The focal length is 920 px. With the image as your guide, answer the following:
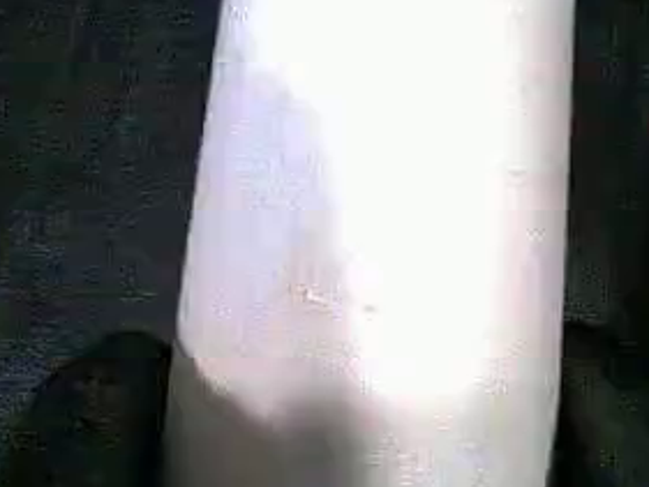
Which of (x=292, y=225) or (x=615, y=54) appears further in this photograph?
(x=615, y=54)

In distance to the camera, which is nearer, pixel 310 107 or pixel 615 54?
pixel 310 107

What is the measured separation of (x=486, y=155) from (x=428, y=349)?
1.8 cm

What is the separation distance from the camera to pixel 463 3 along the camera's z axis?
8.3 centimetres

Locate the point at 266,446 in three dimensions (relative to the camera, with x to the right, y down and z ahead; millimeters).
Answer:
(-5, 18, 79)

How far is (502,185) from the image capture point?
8.3 cm

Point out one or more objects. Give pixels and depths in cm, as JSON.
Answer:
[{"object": "smooth tapered leg", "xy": [386, 192], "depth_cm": 8.0}]

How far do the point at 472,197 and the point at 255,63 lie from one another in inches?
0.94

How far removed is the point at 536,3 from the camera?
8.8cm

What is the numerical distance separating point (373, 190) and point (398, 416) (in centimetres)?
1.9

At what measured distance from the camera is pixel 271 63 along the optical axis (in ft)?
0.281

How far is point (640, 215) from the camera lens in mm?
116

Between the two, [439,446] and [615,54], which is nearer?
[439,446]

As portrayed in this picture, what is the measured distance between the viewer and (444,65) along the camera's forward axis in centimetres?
8.2

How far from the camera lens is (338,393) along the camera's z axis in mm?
77

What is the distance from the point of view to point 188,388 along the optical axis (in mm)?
87

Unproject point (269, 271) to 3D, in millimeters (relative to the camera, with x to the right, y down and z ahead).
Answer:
(-5, 3, 81)
